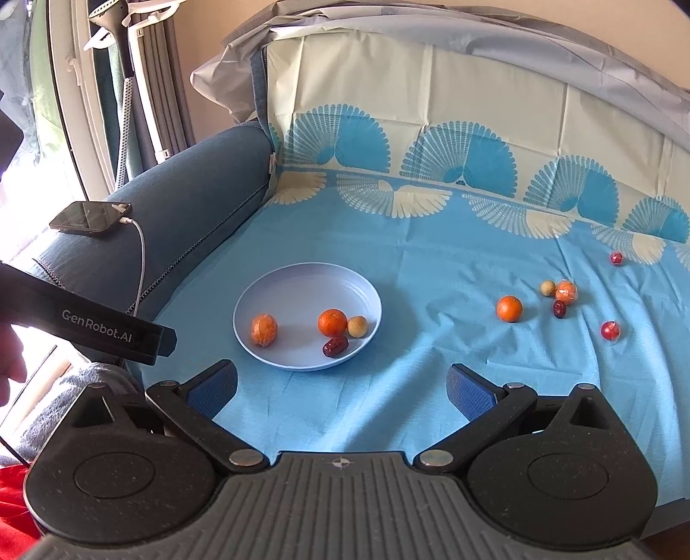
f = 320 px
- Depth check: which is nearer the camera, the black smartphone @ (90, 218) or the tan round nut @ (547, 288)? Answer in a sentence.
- Depth-wise, of the black smartphone @ (90, 218) and the tan round nut @ (547, 288), the nearer is the black smartphone.
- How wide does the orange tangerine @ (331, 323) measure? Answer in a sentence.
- To grasp the orange tangerine @ (331, 323), the gripper must open about 1.5 inches.
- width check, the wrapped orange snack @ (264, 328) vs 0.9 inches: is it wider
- Yes.
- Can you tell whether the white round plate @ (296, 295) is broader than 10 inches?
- No.
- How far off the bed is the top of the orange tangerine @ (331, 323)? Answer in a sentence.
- Measured up from the bed, the highest point of the orange tangerine @ (331, 323) is at 1.1 inches.
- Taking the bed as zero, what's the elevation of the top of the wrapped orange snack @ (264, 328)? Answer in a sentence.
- Measured up from the bed, the highest point of the wrapped orange snack @ (264, 328) is at 1.4 inches.
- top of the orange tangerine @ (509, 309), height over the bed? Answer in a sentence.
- Measured up from the bed, the highest point of the orange tangerine @ (509, 309) is at 0.9 inches.
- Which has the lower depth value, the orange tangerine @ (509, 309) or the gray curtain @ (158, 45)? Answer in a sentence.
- Out of the orange tangerine @ (509, 309) and the gray curtain @ (158, 45), closest to the camera is the orange tangerine.
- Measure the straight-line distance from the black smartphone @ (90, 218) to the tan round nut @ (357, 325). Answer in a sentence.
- Going straight from the black smartphone @ (90, 218) to the tan round nut @ (357, 325) covers 16.8 inches.
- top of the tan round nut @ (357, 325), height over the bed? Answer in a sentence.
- The top of the tan round nut @ (357, 325) is 0.9 inches above the bed.
